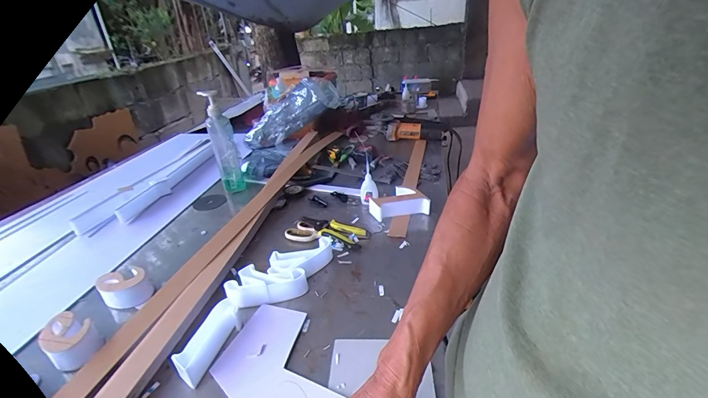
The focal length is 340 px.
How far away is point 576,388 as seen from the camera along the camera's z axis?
19.1cm

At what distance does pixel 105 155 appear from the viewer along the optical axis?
187.9 centimetres

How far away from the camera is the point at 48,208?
952 mm

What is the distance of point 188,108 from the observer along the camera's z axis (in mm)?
2604

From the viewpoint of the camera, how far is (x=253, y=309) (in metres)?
0.589

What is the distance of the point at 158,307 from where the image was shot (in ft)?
1.880

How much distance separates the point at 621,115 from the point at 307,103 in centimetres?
117.9

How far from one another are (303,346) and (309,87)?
0.979 metres

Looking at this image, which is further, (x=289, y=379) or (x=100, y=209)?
(x=100, y=209)

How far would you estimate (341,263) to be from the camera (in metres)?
0.680

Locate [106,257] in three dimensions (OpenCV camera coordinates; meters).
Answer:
(-0.586, 0.138, 0.800)

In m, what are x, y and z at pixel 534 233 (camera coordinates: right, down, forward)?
(0.141, 0.027, 0.264)

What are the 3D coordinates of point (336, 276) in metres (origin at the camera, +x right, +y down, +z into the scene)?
(-0.034, 0.149, 0.647)

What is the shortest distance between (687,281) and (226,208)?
3.031 ft

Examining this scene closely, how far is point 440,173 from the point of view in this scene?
1024mm

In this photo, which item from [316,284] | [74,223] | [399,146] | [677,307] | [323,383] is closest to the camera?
[677,307]

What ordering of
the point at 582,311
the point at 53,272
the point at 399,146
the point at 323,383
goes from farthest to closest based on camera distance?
1. the point at 399,146
2. the point at 53,272
3. the point at 323,383
4. the point at 582,311

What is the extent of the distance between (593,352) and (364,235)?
567mm

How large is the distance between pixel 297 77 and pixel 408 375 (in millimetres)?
1550

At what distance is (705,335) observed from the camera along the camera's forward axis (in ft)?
0.460

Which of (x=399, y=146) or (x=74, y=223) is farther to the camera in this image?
(x=399, y=146)

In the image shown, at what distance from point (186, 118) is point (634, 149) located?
9.419ft

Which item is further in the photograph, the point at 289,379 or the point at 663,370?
the point at 289,379
